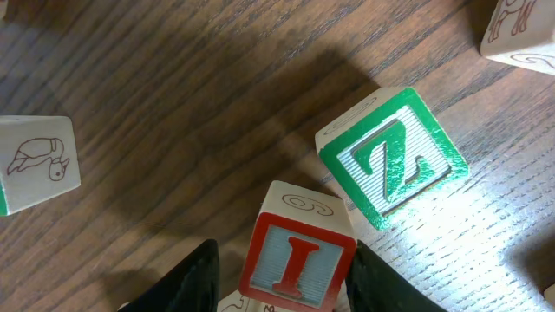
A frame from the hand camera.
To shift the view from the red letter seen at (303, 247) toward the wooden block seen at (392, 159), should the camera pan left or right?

right

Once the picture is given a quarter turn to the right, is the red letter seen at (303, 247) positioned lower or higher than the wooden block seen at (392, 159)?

higher

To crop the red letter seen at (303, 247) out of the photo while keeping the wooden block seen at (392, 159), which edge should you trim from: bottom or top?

bottom

